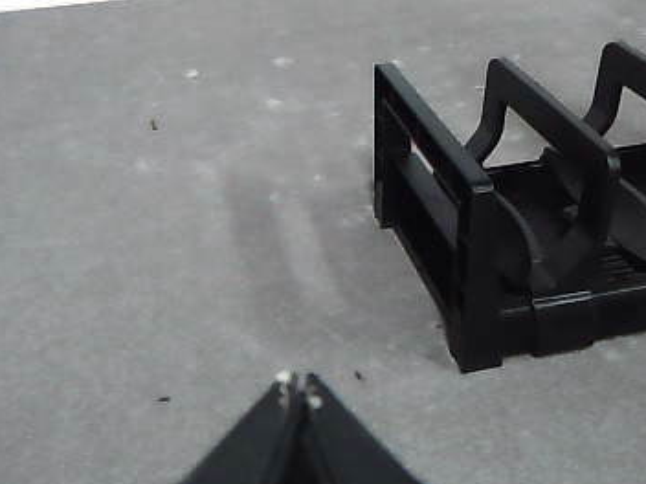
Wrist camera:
1. Of pixel (x=621, y=151) and pixel (x=402, y=349), which sits deeper in the scene?
Pixel (x=621, y=151).
2. How far away from the viewer does pixel (x=261, y=176) sit, in centimeters?
44.4 centimeters.
3. ok so pixel (x=98, y=354) and pixel (x=85, y=19), which one is further away from the camera in this shot
Pixel (x=85, y=19).
